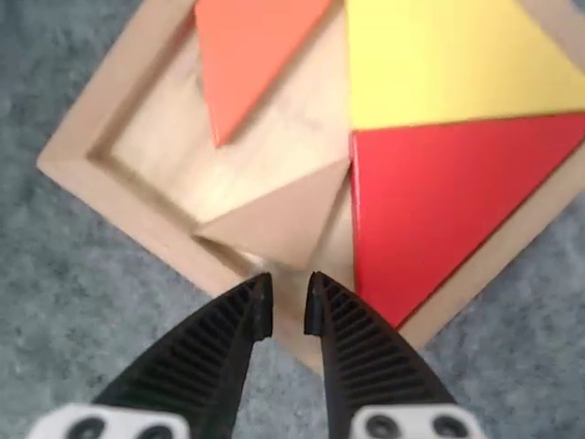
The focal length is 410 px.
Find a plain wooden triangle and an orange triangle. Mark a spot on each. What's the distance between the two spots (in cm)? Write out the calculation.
Plain wooden triangle: pixel (279, 226), depth ≈ 11.9 cm
Orange triangle: pixel (249, 37), depth ≈ 10.3 cm
Difference across the image ≈ 4.8 cm
Depth difference = 11.9 − 10.3 = 1.6 cm
Straight-line distance = √(difference across the image² + depth difference²) = √(4.8² + 1.6²) = 5.1 cm
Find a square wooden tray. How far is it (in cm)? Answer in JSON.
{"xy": [131, 150], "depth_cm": 11.3}
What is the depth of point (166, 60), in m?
0.108
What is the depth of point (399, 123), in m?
0.111
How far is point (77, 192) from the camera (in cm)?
11.1
